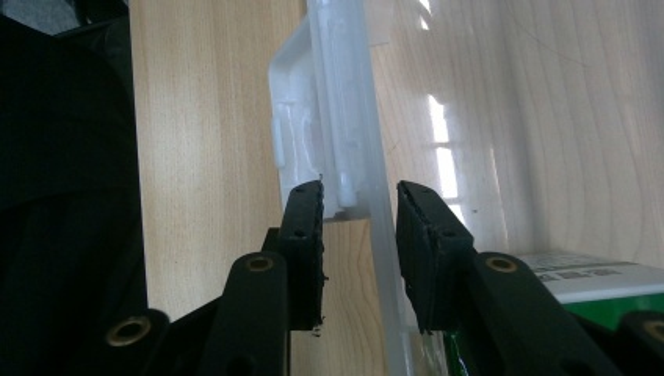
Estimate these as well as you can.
* **depth to the spot at pixel [312, 226]:** 8.0 cm
* **distance the spot at pixel [526, 54] to the spot at pixel [127, 215]:** 27.8 cm
* **the spot at pixel [127, 215] camera depth:** 24.9 cm
